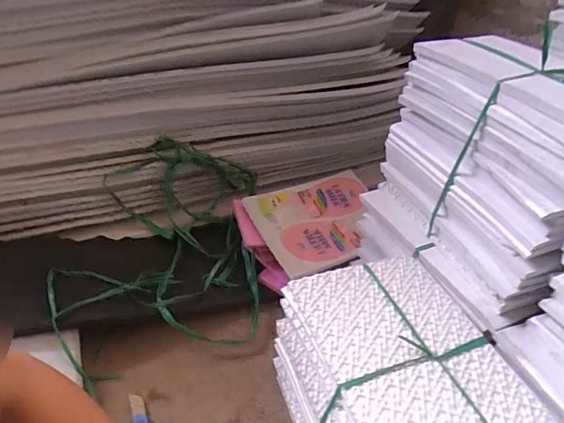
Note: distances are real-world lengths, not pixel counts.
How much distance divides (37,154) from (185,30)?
38.7cm

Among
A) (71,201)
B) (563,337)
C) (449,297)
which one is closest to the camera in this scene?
(563,337)

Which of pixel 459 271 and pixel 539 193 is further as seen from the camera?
pixel 459 271

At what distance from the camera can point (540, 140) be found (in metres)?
0.437

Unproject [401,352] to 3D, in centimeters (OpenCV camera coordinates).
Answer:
(12.4, 14.7, 44.4)

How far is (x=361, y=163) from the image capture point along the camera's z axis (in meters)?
1.051

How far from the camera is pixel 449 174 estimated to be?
54.1cm

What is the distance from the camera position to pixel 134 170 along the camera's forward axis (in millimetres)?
825

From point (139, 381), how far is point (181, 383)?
6.4 centimetres

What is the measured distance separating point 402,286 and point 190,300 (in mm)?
362

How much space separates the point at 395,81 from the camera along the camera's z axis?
36.82 inches

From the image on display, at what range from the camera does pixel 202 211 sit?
33.88 inches

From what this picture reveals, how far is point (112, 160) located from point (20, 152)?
0.558 feet

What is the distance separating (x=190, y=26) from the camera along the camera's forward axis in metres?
0.836

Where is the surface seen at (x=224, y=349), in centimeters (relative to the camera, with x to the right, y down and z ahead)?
(-9.4, 22.5, 68.0)

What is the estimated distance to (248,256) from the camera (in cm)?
80.3

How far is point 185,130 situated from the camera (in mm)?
891

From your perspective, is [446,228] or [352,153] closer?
[446,228]

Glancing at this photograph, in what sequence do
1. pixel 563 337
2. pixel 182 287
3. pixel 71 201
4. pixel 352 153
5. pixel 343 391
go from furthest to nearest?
pixel 352 153 → pixel 71 201 → pixel 182 287 → pixel 563 337 → pixel 343 391

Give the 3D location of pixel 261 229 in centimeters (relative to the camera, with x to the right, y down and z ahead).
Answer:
(-4.0, 3.3, 78.0)

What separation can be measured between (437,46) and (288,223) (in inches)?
15.42

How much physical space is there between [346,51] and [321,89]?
11.3 centimetres

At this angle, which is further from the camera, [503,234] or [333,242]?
[333,242]
